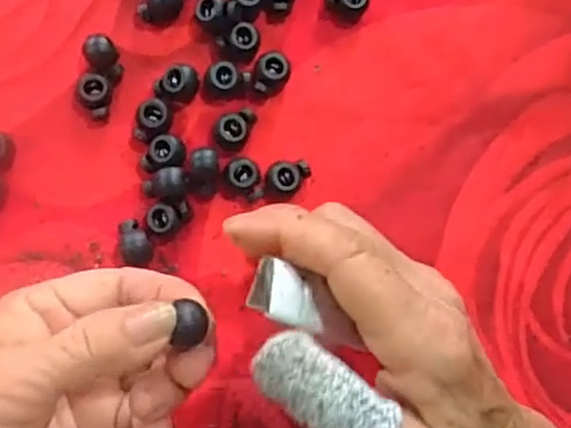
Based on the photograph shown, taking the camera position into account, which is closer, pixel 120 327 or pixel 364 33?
pixel 120 327

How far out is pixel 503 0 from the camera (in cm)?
31.1

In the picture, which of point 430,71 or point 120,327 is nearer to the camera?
point 120,327

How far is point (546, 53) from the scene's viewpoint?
313 mm

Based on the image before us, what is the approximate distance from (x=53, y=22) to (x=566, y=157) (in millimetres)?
235

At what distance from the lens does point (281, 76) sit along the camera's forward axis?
282mm

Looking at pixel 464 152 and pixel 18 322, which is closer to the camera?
pixel 18 322

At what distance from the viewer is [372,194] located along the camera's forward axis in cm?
28.9

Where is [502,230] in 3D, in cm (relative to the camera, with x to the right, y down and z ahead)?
(9.7, 0.7, 30.3)

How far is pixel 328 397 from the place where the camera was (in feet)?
0.635

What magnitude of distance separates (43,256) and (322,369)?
14.0 centimetres

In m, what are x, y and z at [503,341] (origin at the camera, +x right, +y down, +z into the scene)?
(0.096, 0.056, 0.298)

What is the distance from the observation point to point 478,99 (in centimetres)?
30.4

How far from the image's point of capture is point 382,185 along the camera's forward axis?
11.47 inches

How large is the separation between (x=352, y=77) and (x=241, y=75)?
0.167ft

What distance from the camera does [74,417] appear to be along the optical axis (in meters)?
0.240

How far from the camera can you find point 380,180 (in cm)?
29.1

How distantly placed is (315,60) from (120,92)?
8.7 centimetres

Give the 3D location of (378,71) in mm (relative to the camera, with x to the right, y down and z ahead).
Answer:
(41, -63, 298)

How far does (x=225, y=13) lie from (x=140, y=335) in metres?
0.141
